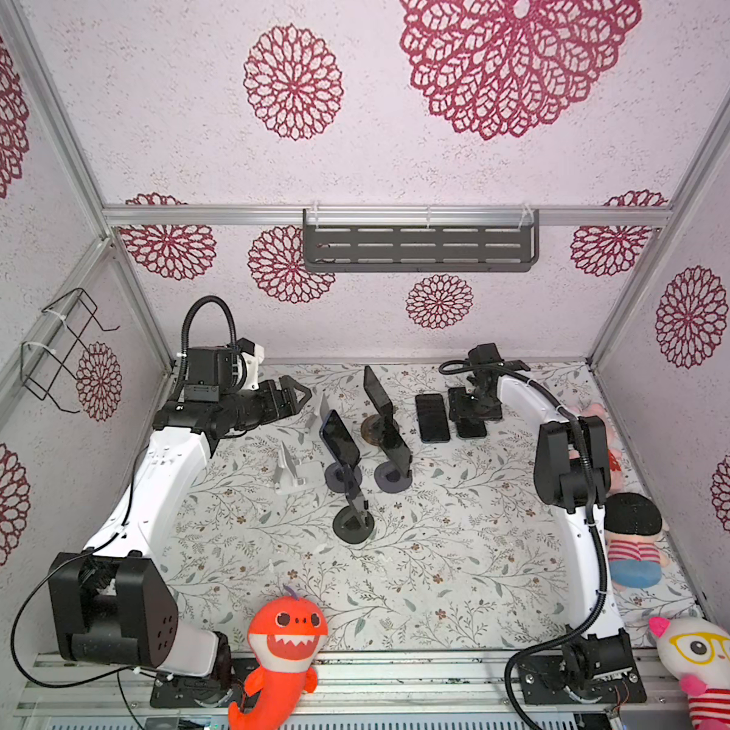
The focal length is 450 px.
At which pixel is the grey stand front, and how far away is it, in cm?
(351, 525), 91.4 cm
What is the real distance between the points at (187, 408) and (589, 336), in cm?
108.4
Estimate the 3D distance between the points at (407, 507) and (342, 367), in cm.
44.3
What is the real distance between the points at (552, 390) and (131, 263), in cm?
107.5
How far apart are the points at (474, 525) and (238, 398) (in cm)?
55.3
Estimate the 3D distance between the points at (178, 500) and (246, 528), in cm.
44.4
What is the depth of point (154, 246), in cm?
101.8
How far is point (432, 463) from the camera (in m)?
1.037
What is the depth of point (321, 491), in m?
0.987
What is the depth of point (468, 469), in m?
1.027
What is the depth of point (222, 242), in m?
1.010
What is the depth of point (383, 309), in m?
1.169
